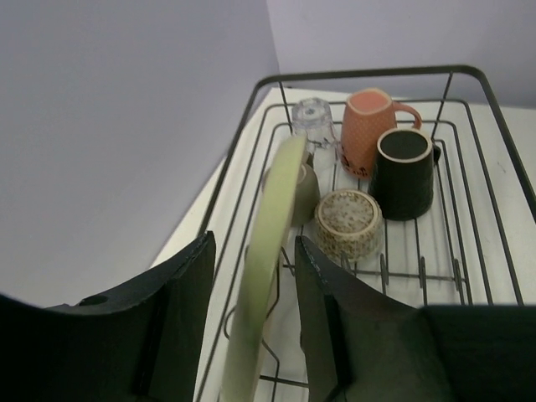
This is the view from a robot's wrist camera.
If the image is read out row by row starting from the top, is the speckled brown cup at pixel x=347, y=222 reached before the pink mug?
no
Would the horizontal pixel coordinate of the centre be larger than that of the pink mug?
no
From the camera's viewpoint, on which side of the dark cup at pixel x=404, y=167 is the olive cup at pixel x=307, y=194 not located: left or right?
right
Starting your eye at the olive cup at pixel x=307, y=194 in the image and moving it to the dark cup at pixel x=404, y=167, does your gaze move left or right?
right
